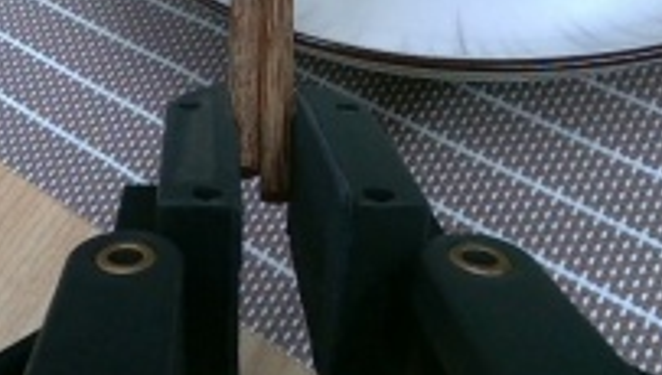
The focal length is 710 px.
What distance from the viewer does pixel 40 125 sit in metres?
0.146

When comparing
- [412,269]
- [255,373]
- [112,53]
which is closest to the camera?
[412,269]

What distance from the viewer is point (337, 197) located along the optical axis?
0.266ft

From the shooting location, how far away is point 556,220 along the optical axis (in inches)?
5.45

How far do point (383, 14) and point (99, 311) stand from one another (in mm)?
98

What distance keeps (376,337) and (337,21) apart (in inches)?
2.98

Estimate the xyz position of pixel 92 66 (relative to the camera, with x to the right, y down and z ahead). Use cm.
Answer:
(-5.3, -2.7, 15.1)

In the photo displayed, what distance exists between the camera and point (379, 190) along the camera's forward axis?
0.080 meters

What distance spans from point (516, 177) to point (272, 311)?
2.05 inches

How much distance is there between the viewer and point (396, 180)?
0.268 ft

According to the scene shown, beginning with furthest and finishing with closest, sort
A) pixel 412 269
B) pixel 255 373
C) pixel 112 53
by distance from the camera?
pixel 112 53 → pixel 255 373 → pixel 412 269

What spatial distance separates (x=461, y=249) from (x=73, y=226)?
8.8 cm

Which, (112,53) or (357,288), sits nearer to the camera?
(357,288)

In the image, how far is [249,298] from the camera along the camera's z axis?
0.132 m

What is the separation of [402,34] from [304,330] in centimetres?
5.9

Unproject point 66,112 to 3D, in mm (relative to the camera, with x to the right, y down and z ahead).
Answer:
(-58, -16, 147)

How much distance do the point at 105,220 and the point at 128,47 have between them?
4.1 centimetres

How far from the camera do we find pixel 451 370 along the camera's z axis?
6.8cm

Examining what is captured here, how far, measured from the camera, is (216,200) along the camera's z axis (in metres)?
0.077

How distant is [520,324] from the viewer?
67 mm

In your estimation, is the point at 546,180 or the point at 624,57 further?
the point at 546,180

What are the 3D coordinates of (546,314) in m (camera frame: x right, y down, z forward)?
(0.019, 0.011, 0.069)

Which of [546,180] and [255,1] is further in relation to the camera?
[546,180]
